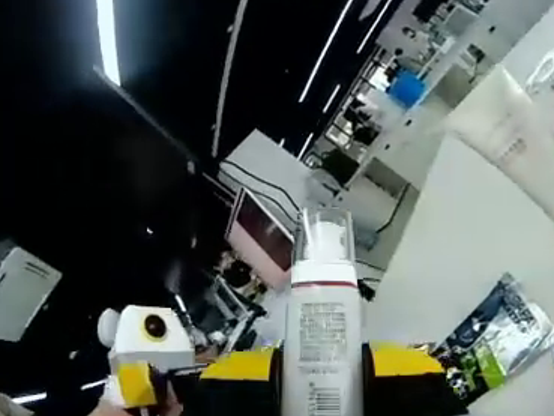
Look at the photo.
Say how much deeper pixel (328, 86) sits than pixel (385, 9). Answer in meters. Number only. Answer: 1.18
Say how much deeper pixel (478, 290) sits than pixel (535, 192). Answer in meters. Number only. Answer: 0.16
Say how much deeper pixel (322, 105) sits than pixel (185, 21). Answer in meters. Number only. Answer: 3.42
Depth of pixel (398, 158) from the viewer (meters)? Number only. Answer: 2.93
